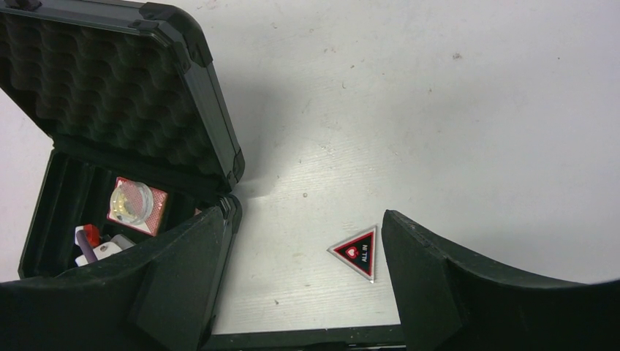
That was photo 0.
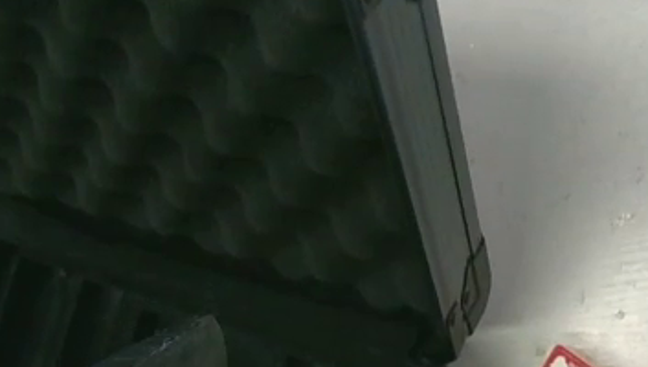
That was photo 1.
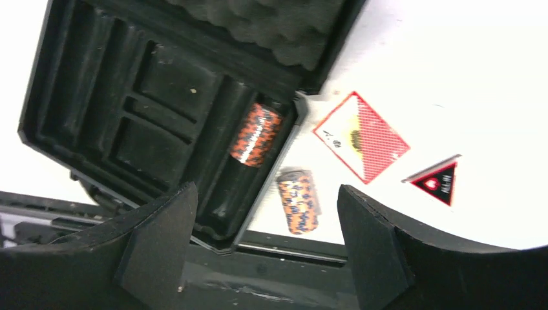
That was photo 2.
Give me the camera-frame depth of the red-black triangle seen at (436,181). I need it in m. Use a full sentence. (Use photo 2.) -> Along the camera's viewing axis, the red-black triangle seen at (436,181) is 0.326 meters out.
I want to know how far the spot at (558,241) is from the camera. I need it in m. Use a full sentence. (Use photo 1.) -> The photo places the spot at (558,241) at a depth of 0.381 meters.
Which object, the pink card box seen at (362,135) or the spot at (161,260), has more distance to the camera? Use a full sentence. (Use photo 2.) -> Of the pink card box seen at (362,135) and the spot at (161,260), the one with the larger depth is the pink card box seen at (362,135).
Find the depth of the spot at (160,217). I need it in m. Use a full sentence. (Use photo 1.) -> The distance from the camera to the spot at (160,217) is 0.428 meters.
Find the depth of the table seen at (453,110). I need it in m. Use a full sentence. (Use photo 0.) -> The distance from the camera to the table seen at (453,110) is 0.394 meters.
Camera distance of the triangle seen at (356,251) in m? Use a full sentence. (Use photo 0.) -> The distance from the camera to the triangle seen at (356,251) is 0.405 meters.
